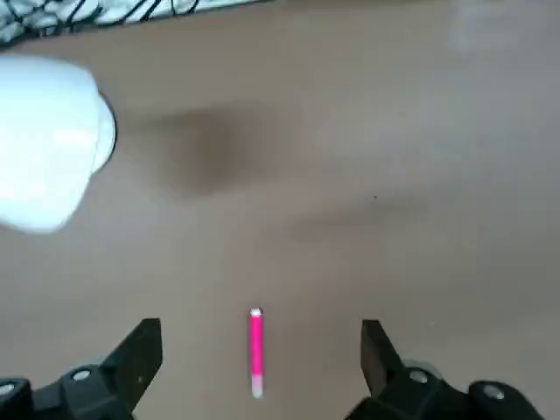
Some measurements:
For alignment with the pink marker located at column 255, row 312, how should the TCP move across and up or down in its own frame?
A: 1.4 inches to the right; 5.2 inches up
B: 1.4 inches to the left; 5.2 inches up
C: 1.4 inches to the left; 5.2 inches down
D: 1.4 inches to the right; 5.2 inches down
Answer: C
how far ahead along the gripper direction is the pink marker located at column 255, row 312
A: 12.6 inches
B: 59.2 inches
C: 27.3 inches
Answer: A
